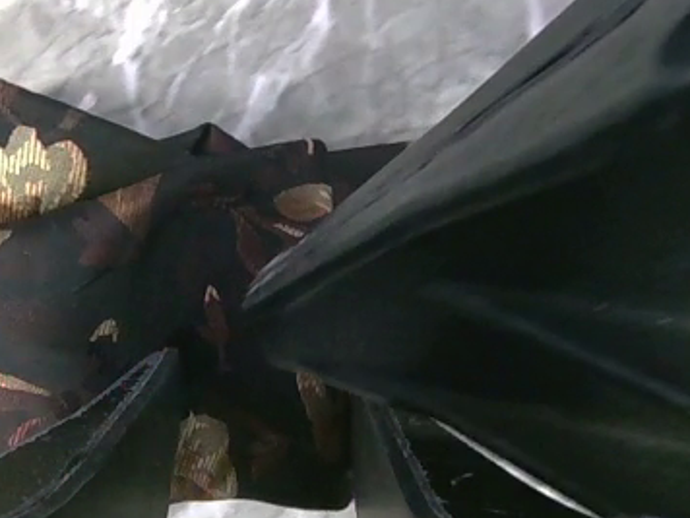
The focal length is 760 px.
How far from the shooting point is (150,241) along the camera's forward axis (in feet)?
0.44

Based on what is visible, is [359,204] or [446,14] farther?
[446,14]

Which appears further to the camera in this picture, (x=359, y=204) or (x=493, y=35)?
(x=493, y=35)

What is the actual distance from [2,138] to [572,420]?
0.10m

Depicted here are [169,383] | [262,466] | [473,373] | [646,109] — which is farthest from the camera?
[262,466]

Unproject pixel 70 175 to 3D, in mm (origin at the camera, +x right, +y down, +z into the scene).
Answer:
(-48, -15, 131)

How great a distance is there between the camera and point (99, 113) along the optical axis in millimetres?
177

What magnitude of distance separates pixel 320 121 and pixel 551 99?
0.421ft

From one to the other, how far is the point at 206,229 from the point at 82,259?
0.02 metres

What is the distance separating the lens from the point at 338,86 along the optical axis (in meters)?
0.19

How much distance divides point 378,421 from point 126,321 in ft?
0.18

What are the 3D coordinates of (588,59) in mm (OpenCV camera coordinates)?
(21, -17, 67)

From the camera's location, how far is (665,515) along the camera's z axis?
0.09m

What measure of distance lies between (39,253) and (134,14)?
7.4 cm

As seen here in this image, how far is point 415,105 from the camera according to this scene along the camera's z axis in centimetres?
20.0

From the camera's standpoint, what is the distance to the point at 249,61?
7.31 inches

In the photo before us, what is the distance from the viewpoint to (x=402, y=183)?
0.285ft

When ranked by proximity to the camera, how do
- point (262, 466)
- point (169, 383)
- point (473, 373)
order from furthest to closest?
point (262, 466) → point (169, 383) → point (473, 373)

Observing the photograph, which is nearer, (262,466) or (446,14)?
(262,466)

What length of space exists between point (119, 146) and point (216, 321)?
0.120ft

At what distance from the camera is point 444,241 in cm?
8.1

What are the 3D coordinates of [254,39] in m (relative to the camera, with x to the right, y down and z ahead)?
(-0.022, -0.053, 0.185)

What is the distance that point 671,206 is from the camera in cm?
6.7
